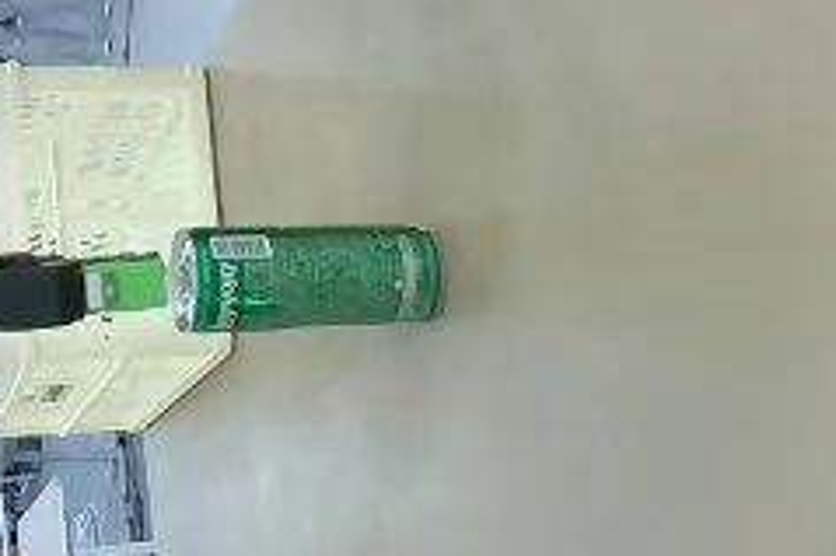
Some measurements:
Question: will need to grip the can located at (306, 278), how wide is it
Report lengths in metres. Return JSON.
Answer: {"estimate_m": 0.049}

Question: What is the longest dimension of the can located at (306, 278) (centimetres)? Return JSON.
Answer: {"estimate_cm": 13.9}

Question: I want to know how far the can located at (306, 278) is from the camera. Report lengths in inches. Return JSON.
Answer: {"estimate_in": 24.5}

